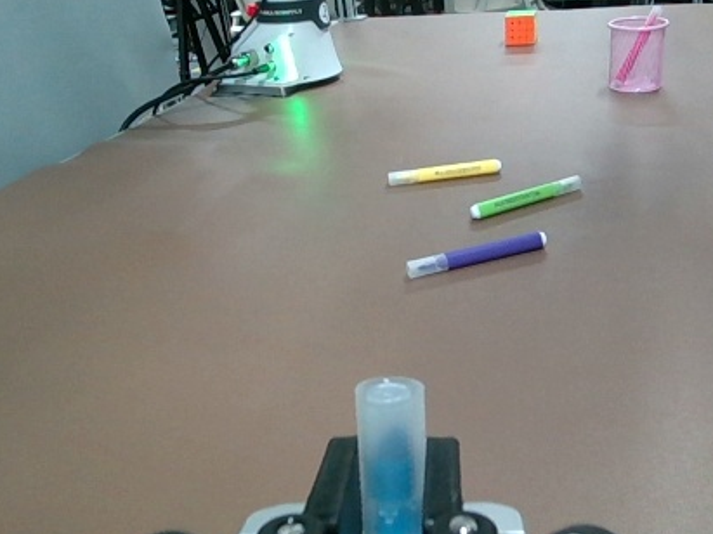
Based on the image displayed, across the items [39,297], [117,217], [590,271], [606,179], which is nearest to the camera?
[590,271]

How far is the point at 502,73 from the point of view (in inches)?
45.38

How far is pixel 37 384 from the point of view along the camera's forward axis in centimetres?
53.6

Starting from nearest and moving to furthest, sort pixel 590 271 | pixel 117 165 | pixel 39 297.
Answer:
pixel 590 271, pixel 39 297, pixel 117 165

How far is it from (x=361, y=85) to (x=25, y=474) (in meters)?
0.889

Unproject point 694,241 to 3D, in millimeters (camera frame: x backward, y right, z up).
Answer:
(-577, 307, 22)

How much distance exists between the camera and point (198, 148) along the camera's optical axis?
3.234ft

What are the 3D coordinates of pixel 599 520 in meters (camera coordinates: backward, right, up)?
(-0.350, 0.129, -0.135)

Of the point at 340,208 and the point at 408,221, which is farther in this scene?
the point at 340,208

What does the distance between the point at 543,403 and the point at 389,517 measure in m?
0.311

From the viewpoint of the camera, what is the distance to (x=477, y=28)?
1541 millimetres

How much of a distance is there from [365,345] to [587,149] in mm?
442

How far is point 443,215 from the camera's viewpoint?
2.273 feet

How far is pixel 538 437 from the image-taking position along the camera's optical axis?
407mm

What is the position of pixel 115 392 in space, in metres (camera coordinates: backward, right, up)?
(-0.512, -0.172, -0.090)

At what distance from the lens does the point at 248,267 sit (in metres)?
0.651

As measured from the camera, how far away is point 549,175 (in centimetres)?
74.2

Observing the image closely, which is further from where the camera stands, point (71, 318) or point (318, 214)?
point (318, 214)

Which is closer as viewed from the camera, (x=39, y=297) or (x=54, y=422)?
(x=54, y=422)

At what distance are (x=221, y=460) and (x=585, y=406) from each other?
23.2 centimetres

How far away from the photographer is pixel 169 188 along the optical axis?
0.859 metres

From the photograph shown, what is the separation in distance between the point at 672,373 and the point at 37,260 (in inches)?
24.20

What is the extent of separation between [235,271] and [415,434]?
518mm
